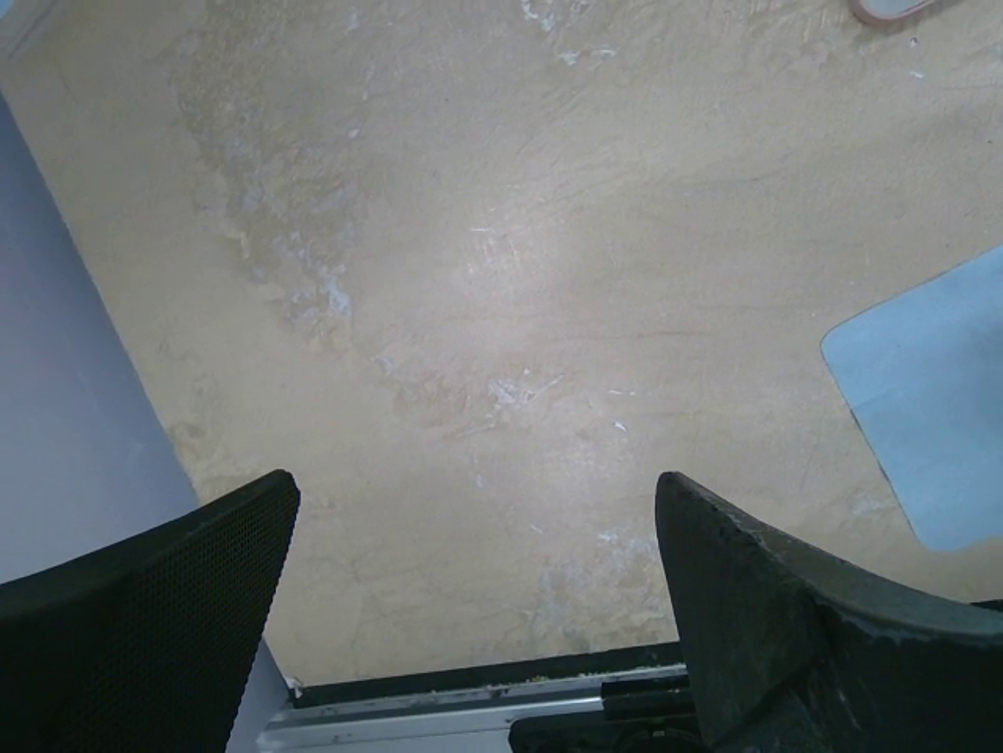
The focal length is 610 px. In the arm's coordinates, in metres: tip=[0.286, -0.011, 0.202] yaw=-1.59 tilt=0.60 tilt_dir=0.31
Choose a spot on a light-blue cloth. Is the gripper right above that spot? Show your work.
Light-blue cloth: at (917, 361)
Where the gripper would land: (567, 339)
Error right in the image: about 0.171 m
Error up in the image: about -0.003 m
Image right, in the arm's axes = (cos(yaw), sin(yaw)) = (cos(-1.59), sin(-1.59)) = (-0.019, -1.000)
Image up, in the arm's axes = (-sin(yaw), cos(yaw)) = (1.000, -0.019)
Move = error right * image right + error up * image up = 0.171 * (-0.019, -1.000) + (-0.003) * (1.000, -0.019) = (-0.006, -0.171) m
Goal = tip + move = (0.286, -0.011) + (-0.006, -0.171) = (0.280, -0.182) m
Length of the move = sqrt((-0.006)^2 + (-0.171)^2) = 0.171 m
Lined up (within 0.02 m)? 0.171 >= 0.02, so no
